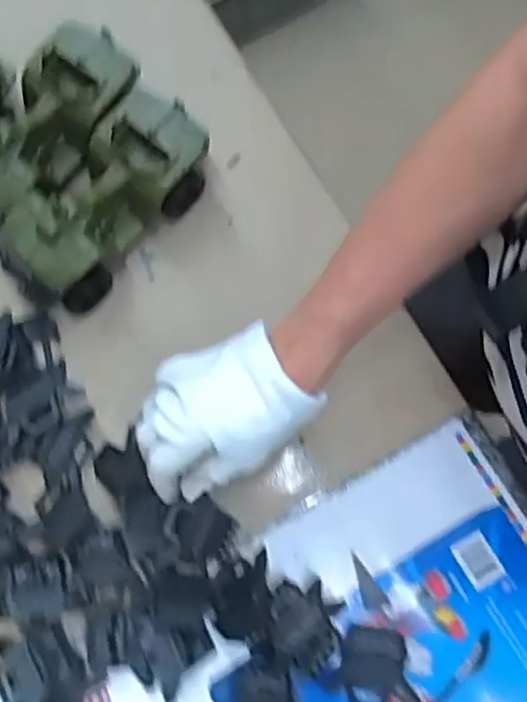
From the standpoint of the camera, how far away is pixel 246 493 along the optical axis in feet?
1.725

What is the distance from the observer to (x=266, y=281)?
1.965 ft

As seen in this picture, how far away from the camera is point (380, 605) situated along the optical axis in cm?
50.7

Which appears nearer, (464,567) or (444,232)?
(444,232)

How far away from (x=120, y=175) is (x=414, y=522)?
35.1 cm

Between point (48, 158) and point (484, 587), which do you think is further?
point (48, 158)

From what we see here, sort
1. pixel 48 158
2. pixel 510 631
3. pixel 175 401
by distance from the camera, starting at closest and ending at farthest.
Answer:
pixel 175 401
pixel 510 631
pixel 48 158

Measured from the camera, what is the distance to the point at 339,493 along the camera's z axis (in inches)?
21.11

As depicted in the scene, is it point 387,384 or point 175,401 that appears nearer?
point 175,401

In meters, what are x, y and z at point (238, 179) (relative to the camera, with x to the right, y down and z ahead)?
(-0.022, -0.150, 0.601)

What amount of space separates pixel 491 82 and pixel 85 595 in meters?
0.435

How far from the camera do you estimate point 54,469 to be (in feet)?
1.751

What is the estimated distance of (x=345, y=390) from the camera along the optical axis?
0.538 m

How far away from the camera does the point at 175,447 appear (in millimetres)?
450

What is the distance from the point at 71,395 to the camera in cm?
52.4

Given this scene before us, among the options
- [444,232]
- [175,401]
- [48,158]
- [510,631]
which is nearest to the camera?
[444,232]

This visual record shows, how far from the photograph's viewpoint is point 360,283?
1.346 feet

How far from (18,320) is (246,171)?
232mm

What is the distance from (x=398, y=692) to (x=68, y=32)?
1.863 feet

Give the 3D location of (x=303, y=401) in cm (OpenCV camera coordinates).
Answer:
(2.6, 3.2, 44.1)

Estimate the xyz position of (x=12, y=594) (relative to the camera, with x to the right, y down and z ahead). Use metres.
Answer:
(-0.180, 0.174, 0.489)

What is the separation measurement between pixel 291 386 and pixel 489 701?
0.920 ft

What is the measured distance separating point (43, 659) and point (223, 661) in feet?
0.421
